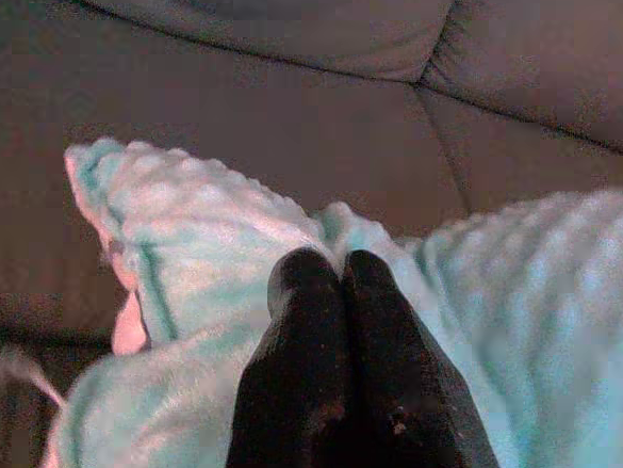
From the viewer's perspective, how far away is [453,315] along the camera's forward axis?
0.471ft

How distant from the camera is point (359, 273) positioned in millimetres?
87

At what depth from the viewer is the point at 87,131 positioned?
0.273m

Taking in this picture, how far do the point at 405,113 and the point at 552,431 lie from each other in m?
0.379

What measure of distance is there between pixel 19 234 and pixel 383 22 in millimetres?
357

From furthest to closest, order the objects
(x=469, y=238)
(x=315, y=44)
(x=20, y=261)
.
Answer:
(x=315, y=44), (x=20, y=261), (x=469, y=238)

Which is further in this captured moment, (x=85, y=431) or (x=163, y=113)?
(x=163, y=113)

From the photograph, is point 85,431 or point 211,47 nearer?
point 85,431

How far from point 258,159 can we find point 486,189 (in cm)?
24.7

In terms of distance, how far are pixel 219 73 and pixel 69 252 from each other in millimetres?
191

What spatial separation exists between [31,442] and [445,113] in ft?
1.512

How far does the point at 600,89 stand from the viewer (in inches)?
21.81

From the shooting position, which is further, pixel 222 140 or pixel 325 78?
pixel 325 78

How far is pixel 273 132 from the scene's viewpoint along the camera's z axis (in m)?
0.345

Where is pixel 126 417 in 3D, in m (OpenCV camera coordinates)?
(-0.052, 0.052, 0.119)

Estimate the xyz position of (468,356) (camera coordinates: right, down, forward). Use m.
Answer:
(0.046, 0.036, 0.127)

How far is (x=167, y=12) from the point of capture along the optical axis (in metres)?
0.327

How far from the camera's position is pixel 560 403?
10.9 centimetres

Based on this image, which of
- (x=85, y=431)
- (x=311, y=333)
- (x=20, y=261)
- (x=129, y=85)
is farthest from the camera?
(x=129, y=85)

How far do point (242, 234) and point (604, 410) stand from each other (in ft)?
0.351

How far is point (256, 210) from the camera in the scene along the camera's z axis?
14.6 centimetres

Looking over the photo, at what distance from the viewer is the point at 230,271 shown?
133 millimetres

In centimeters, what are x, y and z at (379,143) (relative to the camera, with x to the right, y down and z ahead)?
(6.3, -8.3, 39.9)
